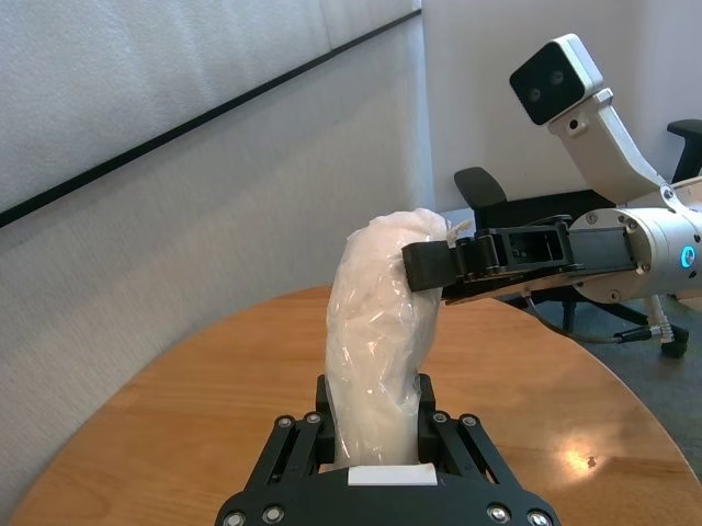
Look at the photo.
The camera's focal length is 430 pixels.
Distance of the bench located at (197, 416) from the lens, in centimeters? I'd estimate 46.6 centimeters.
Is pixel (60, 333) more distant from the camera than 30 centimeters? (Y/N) Y.
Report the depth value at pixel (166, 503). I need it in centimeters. Its depth is about 38.9 centimeters.
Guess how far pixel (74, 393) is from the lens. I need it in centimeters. 48.5 centimeters.
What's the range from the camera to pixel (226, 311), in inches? Maybe 26.4 inches.
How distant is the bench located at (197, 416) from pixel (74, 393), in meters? 0.151 meters
